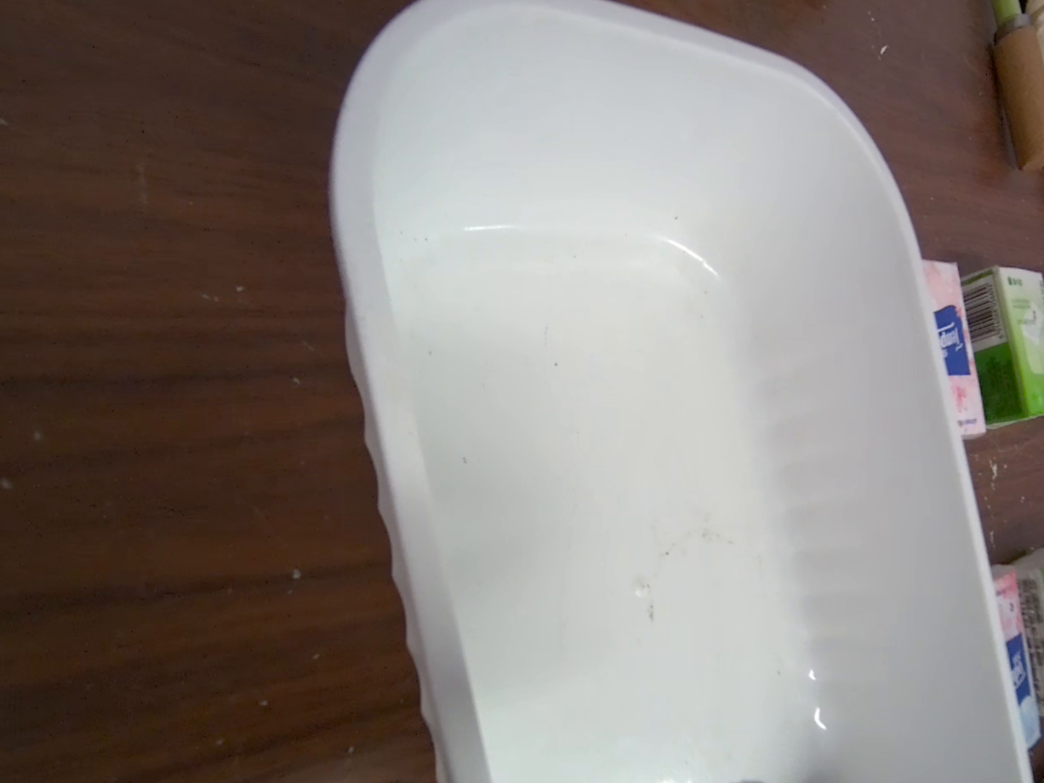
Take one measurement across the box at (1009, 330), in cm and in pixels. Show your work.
Real size: about 7.4 cm
Opposite edges: (998, 267), (1025, 417)
Size in pixels = sqrt((1025 - 998)^2 + (417 - 267)^2) = 152 px
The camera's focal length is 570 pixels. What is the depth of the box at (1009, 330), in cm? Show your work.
Depth = focal length * real size / size in pixels = 570 * 7.4 / 152 = 27.8 cm
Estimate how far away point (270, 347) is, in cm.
13.8
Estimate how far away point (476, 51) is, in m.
0.115
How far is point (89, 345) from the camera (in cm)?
12.0
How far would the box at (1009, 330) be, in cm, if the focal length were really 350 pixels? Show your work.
Depth = focal length * real size / size in pixels = 350 * 7.4 / 152 = 17.0 cm
